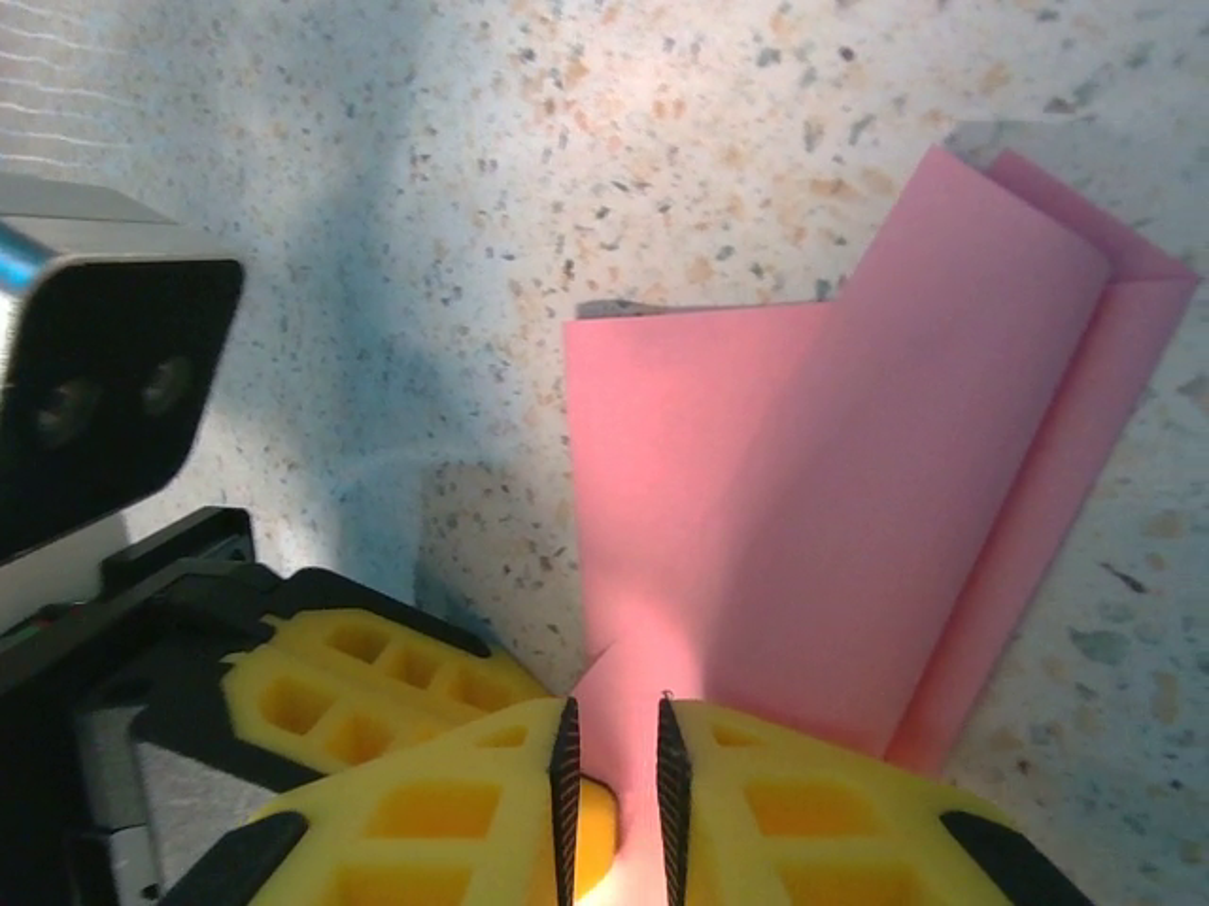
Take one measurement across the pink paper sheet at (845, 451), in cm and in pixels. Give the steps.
True span: about 5.1 cm
Edges: (776, 308), (969, 709)
Apparent span = sqrt((969 - 776)^2 + (709 - 308)^2) = 445 px
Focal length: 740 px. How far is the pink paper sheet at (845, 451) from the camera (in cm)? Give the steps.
Depth = focal length * true span / apparent span = 740 * 5.1 / 445 = 8.5 cm
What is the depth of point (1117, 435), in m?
0.07
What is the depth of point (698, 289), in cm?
9.9
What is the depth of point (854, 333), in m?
0.08
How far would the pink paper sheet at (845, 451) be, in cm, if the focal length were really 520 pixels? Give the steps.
Depth = focal length * true span / apparent span = 520 * 5.1 / 445 = 6.0 cm
